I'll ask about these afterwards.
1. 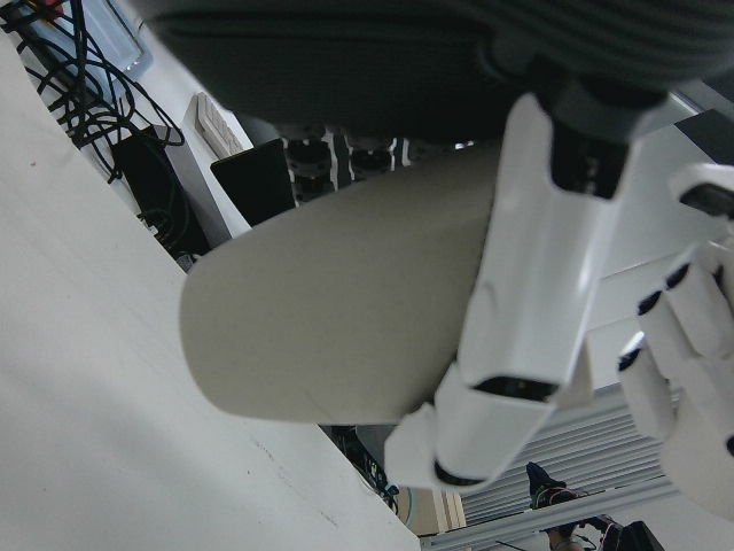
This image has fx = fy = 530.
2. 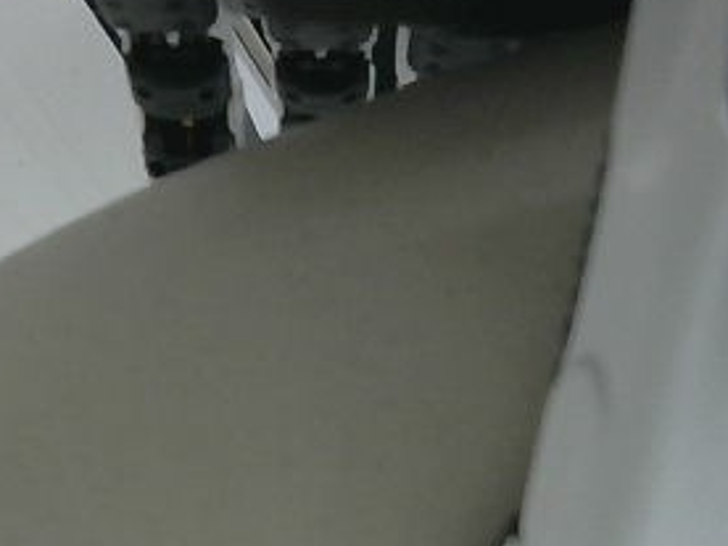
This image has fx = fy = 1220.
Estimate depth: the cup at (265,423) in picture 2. 4.6 inches
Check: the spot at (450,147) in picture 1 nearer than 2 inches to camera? no
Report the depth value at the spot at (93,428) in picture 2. 5.0 inches
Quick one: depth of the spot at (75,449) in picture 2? 5.0 inches
